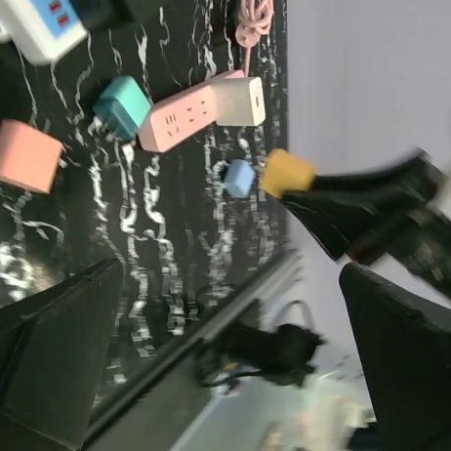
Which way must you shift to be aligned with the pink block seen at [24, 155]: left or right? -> Left.
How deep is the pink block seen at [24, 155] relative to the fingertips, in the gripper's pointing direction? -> Roughly 135 millimetres.
